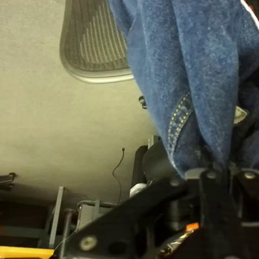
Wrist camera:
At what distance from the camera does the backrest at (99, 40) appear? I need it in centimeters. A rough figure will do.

57

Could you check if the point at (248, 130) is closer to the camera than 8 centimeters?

No.

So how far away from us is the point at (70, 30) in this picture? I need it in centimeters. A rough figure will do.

62

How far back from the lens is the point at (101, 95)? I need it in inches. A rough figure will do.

82

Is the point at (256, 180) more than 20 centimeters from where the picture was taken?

No.

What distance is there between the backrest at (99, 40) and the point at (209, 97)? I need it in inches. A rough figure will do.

19

